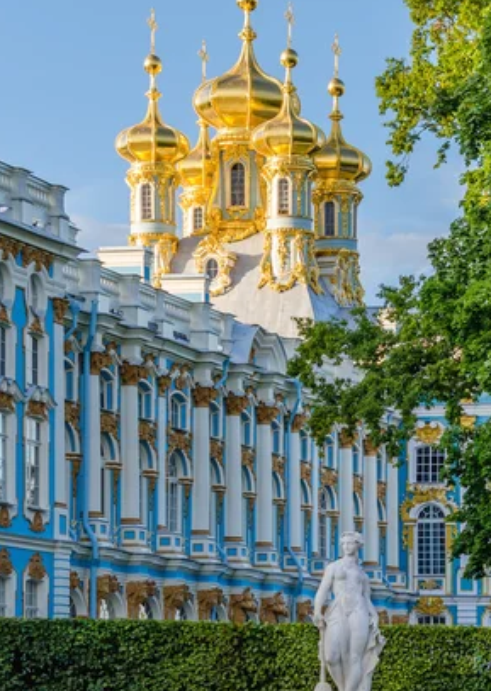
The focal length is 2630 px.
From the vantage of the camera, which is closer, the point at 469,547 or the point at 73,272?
the point at 469,547

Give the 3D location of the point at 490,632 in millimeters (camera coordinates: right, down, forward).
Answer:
(3682, 4322, 39611)

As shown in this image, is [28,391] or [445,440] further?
[28,391]

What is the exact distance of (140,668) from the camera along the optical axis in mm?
39857

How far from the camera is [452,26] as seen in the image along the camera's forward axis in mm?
49148

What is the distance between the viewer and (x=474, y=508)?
149ft

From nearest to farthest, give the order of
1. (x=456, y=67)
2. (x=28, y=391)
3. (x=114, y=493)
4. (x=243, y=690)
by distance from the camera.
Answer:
(x=243, y=690) < (x=456, y=67) < (x=28, y=391) < (x=114, y=493)

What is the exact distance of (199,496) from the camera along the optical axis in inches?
3119

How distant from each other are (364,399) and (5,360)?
48.3 ft

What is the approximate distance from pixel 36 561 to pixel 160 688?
21609mm

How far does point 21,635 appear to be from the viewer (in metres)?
40.0

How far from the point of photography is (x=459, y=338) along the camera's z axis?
41595 millimetres

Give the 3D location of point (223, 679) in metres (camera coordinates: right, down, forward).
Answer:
(-0.33, 5.03, 39.58)

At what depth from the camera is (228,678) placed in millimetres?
39576

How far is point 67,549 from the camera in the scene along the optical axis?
6273 cm

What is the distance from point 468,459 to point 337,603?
1522cm

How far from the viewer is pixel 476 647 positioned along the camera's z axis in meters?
39.3

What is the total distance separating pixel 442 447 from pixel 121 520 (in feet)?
91.6

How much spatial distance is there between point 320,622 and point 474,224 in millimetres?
12237

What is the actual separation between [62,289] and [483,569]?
1941 cm

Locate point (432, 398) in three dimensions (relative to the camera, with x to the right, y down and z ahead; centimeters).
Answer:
(334, 94, 4706)

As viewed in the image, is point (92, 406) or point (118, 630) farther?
point (92, 406)

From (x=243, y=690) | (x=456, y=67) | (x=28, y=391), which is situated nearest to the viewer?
(x=243, y=690)
